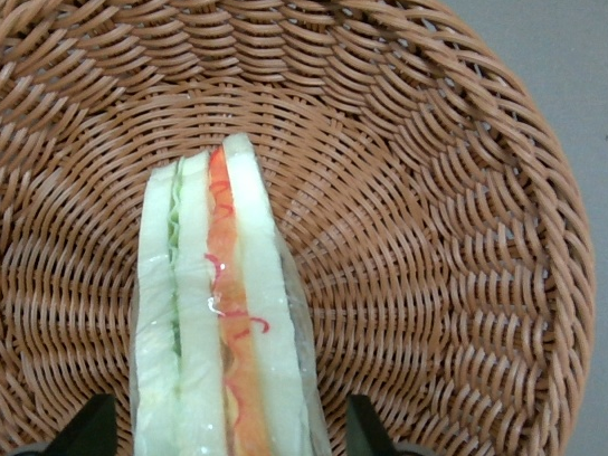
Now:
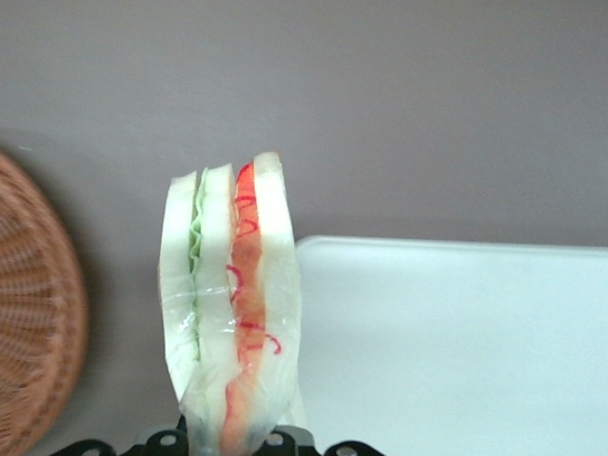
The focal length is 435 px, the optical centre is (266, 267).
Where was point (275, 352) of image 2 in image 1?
moved
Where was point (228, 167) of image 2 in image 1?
moved
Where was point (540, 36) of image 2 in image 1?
out of view
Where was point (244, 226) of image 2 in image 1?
moved
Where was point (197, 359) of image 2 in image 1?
moved
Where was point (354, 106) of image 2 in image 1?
out of view
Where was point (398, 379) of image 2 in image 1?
out of view
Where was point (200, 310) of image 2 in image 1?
moved
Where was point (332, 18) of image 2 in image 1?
out of view
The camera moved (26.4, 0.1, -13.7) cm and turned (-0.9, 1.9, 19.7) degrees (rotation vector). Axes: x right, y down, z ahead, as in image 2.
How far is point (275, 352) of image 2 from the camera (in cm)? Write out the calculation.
Match in image 1: it moved, so can't triangulate
Depth ≈ 12.7 cm
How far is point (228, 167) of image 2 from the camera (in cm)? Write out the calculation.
Match in image 1: it moved, so can't triangulate
Depth ≈ 17.0 cm
